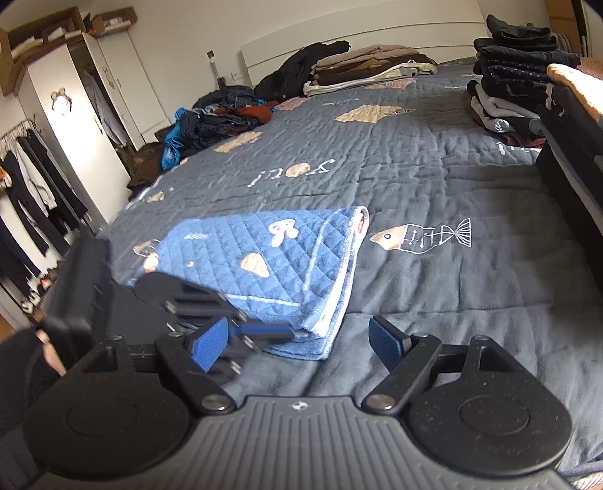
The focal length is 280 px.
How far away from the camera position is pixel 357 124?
767 millimetres

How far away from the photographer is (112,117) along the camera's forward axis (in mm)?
1913

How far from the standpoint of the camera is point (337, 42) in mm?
1246

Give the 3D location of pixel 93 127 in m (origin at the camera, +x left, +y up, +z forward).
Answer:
(1.673, 1.031, 1.674)

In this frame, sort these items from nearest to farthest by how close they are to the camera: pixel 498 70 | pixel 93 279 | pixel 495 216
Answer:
1. pixel 93 279
2. pixel 495 216
3. pixel 498 70

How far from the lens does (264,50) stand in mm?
1671

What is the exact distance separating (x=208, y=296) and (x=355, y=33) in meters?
1.923

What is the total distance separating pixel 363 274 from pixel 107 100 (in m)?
2.775

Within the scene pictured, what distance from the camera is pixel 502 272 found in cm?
24.2

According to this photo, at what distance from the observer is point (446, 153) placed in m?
0.466

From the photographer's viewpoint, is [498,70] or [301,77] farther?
[301,77]

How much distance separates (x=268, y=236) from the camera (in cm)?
40.9

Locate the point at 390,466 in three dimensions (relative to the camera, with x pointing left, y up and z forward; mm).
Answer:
(-18, -40, 40)

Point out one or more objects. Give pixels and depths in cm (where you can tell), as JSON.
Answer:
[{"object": "dark grey garment", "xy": [452, 339]}, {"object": "fish drawing", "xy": [422, 236], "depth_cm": 33.5}]

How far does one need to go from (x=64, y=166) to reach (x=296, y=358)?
2.463m

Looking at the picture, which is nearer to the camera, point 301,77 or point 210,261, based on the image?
point 210,261

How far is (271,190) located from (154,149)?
1341mm

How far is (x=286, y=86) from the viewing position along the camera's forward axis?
4.550ft
